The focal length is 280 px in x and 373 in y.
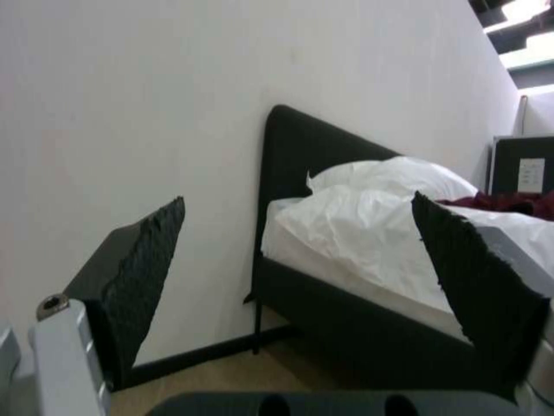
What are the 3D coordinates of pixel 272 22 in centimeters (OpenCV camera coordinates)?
(-2.0, -62.2, 125.0)

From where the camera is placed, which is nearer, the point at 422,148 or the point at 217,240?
the point at 217,240

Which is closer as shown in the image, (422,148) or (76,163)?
(76,163)

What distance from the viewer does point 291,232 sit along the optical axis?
3.445 feet

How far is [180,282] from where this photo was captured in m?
1.073

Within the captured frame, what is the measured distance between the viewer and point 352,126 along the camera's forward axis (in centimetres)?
167.1

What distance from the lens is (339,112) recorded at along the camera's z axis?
1583mm

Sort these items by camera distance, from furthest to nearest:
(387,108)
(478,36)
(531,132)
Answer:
(531,132)
(478,36)
(387,108)

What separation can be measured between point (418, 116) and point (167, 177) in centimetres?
197.2

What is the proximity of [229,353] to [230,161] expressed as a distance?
0.630 meters

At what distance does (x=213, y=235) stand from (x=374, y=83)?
1274 mm

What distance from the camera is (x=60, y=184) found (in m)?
0.815

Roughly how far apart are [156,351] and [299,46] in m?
1.181

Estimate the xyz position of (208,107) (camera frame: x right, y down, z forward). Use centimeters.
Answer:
(-27.0, -29.2, 109.0)

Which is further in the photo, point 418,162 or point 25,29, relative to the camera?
point 418,162

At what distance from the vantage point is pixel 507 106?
400.0 cm

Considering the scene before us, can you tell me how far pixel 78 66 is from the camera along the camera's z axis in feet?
2.690

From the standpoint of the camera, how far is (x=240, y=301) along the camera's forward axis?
1.260 meters

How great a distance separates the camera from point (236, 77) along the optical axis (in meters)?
1.161

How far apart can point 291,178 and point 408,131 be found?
1.265 meters

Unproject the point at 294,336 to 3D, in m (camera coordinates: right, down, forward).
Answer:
(0.088, 0.504, 1.455)

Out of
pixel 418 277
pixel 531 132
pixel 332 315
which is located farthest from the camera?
pixel 531 132

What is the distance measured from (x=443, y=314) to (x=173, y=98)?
3.181 feet
